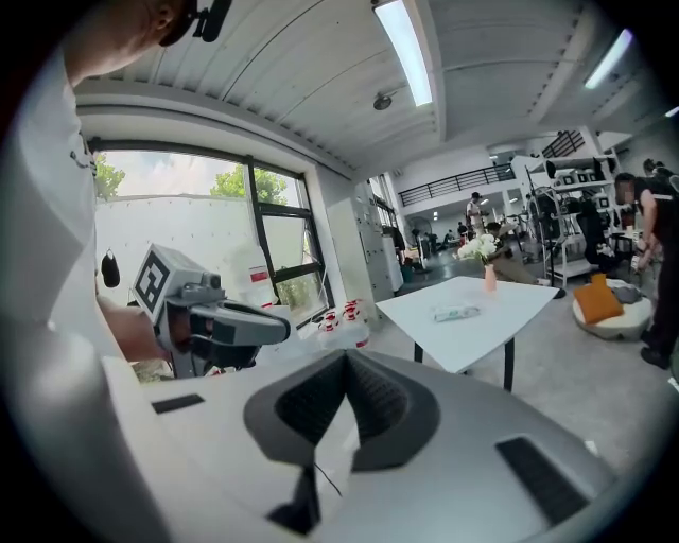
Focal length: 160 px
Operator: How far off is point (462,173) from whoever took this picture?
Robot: Approximately 4.93 metres.
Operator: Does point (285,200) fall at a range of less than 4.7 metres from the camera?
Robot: Yep.
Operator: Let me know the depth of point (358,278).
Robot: Approximately 2.17 metres.
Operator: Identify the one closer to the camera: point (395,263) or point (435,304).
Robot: Point (435,304).
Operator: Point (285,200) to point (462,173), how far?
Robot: Approximately 6.78 metres.
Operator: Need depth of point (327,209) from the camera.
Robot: Approximately 2.22 metres.
